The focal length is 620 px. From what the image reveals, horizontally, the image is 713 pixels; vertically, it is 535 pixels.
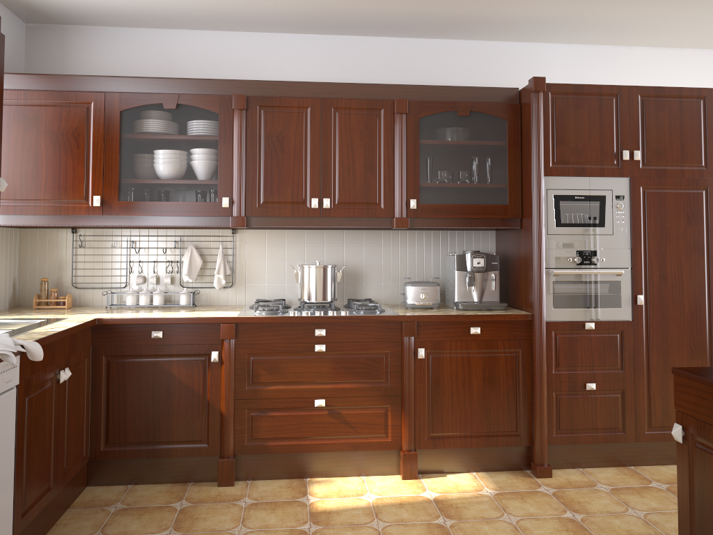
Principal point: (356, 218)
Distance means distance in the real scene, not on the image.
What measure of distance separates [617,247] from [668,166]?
1.75ft

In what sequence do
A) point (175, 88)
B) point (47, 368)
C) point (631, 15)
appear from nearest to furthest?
point (47, 368) → point (175, 88) → point (631, 15)

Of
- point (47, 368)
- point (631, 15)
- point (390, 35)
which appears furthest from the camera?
point (390, 35)

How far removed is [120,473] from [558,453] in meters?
2.20

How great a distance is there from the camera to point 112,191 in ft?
10.3

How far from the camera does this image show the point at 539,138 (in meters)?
3.17

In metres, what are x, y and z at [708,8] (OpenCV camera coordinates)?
(1.90, -1.13, 3.32)

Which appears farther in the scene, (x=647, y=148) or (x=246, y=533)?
(x=647, y=148)

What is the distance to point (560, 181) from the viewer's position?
3.26 metres

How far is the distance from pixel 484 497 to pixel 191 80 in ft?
8.22

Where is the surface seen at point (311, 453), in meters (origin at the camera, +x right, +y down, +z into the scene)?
(-0.22, 1.17, 3.08)

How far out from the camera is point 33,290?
3504mm

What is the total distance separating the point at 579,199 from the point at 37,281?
9.99ft

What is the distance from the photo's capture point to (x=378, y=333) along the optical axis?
3114 mm

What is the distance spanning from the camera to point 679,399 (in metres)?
1.80

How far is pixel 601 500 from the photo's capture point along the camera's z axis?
281cm

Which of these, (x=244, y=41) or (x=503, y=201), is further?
(x=244, y=41)

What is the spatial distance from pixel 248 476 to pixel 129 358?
82cm

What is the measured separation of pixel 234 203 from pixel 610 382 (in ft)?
7.13

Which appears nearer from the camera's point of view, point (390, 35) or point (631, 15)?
point (631, 15)

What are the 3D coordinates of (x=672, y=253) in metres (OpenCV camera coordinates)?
(1.69, 0.19, 3.30)

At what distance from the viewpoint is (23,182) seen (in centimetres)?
308

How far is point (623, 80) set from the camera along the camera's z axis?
155 inches
